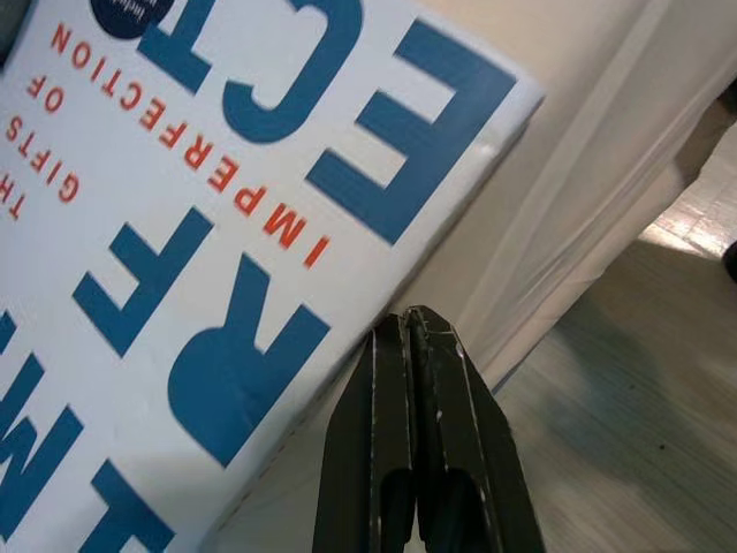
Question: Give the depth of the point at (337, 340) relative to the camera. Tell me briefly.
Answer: Roughly 3.5 inches from the viewpoint.

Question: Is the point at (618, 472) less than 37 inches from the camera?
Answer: Yes

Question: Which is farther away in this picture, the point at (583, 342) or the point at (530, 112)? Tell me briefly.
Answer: The point at (583, 342) lies farther out.

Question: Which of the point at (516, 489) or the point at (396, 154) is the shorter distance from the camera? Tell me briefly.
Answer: The point at (516, 489), I think.

